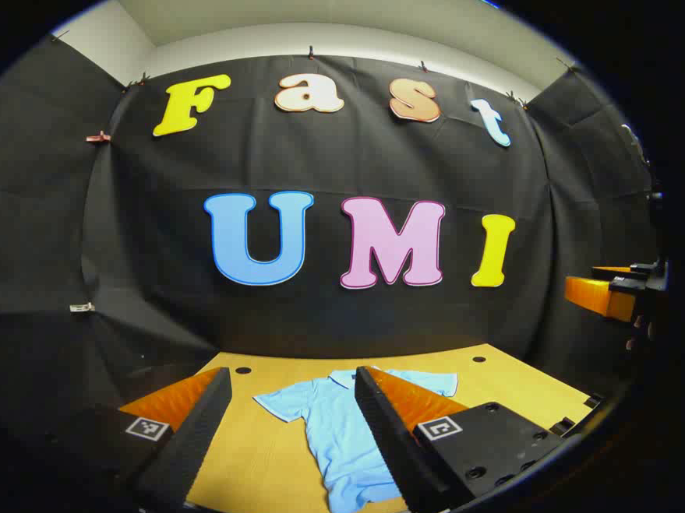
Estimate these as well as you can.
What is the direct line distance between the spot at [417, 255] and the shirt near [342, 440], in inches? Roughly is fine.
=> Roughly 25in in a straight line.
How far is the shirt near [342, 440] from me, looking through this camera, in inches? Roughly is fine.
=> 15in.
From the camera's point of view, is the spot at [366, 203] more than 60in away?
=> no
